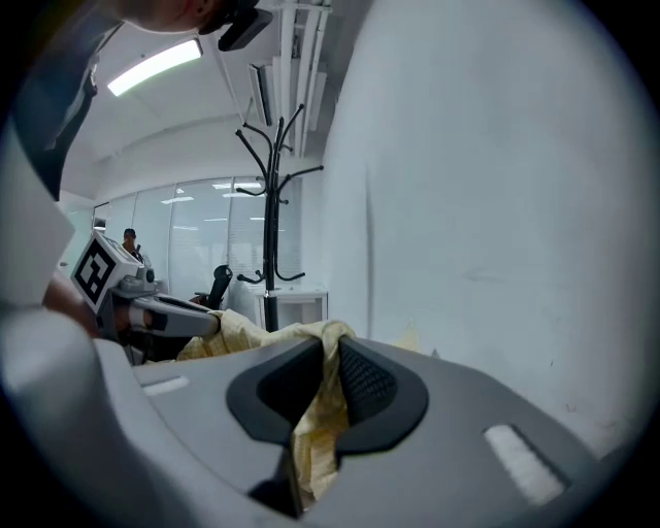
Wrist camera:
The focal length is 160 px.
Along the viewing axis, point [309, 296] lies beyond the black coat stand at pixel [269, 205] by 1.14 m.
Between point [439, 138] and point [331, 227], the lens is nearest to point [439, 138].
Measured from the camera, point [220, 224] is 1.98 m away.
As far as I can tell, point [189, 239] is 1.88 m from the camera.
The distance from the camera to point [296, 281] is 2.17 m.
The distance between the lens and point [359, 127] is 0.70 m.
The straight-line distance between point [296, 281] and the black coat stand at pixel [269, 205] is 1.73 m.
